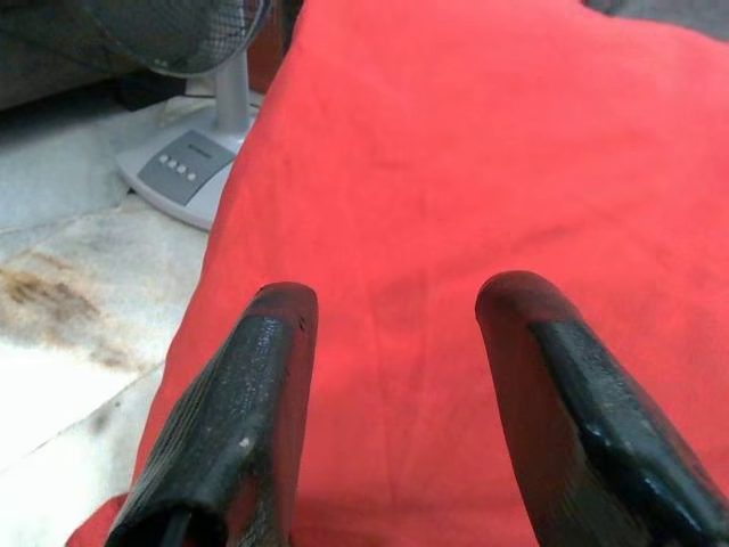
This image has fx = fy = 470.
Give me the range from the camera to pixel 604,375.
6.3 cm
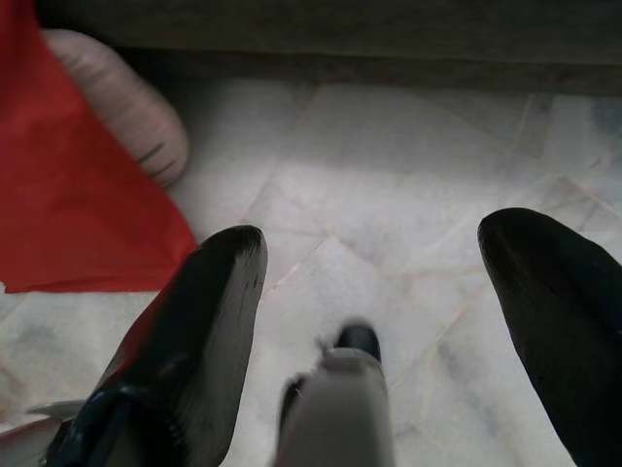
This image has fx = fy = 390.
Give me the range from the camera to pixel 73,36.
42.4 cm
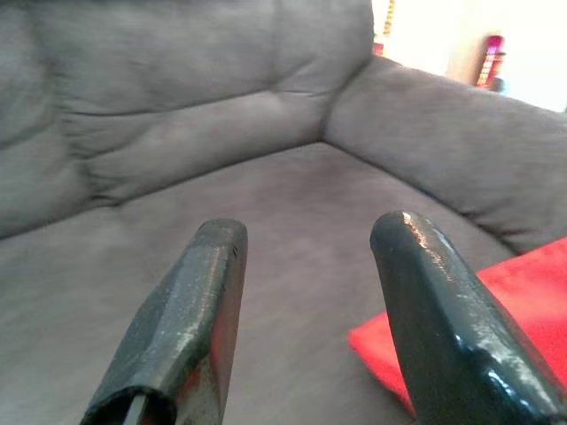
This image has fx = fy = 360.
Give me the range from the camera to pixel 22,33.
52.3 cm
